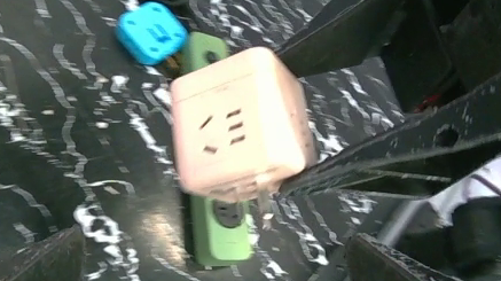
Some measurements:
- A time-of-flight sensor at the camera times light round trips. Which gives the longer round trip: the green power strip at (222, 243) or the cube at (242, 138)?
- the green power strip
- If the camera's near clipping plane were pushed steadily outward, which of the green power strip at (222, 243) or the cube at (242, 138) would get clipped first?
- the cube
